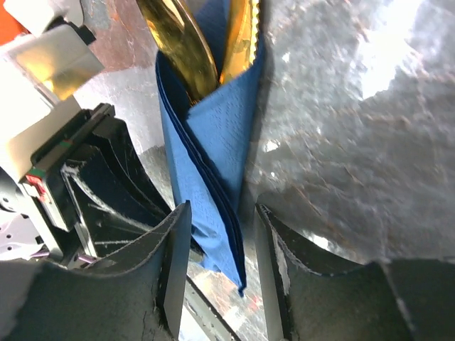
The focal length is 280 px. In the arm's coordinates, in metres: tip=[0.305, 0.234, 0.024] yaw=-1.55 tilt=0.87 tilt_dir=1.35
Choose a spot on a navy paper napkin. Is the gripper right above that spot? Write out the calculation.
Navy paper napkin: pixel (207, 134)
Spot straight below the gripper: (236, 200)
Gap right in the picture ~ -0.015 m
Gap up in the picture ~ 0.038 m
Picture right, in the arm's axes = (cos(yaw), sin(yaw)) = (cos(-1.55), sin(-1.55)) = (0.021, -1.000)
Picture up, in the arm's axes = (-sin(yaw), cos(yaw)) = (1.000, 0.021)
Move = gap right * picture right + gap up * picture up = -0.015 * (0.021, -1.000) + 0.038 * (1.000, 0.021) = (0.038, 0.016) m
New position = tip + move = (0.305, 0.234) + (0.038, 0.016) = (0.343, 0.250) m
Length of the move = sqrt(0.038**2 + 0.016**2) = 0.041 m
Lined up (within 0.02 m)? 0.041 >= 0.02, so no
